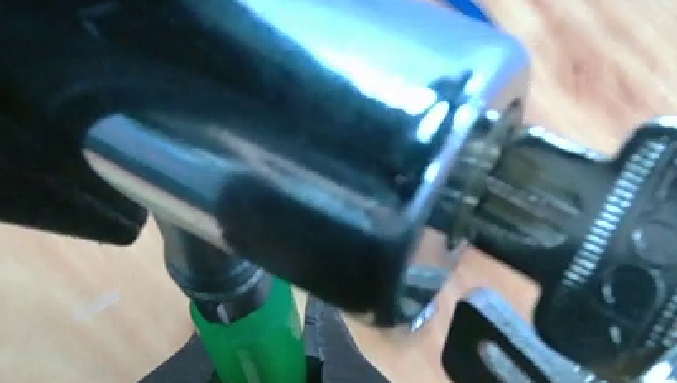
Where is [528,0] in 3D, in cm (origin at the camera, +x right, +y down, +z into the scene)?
(12.9, -12.9, 49.3)

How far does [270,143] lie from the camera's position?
52 mm

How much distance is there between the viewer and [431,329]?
35.0 cm

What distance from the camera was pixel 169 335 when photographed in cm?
31.0

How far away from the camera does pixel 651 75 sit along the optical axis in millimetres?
495

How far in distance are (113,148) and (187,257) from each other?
0.93 inches

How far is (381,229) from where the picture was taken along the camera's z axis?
0.169 feet

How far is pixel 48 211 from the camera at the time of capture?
6.2 centimetres

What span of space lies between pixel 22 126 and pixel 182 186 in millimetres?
15

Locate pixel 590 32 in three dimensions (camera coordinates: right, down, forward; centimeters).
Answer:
(17.1, -10.8, 49.7)

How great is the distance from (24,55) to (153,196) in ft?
0.049

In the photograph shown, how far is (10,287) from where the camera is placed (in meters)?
0.298

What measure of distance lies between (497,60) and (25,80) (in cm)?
3.7

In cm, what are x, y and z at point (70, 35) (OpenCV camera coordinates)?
(-2.1, -1.2, 5.4)

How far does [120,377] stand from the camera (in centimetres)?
29.5

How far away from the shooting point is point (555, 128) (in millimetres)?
443
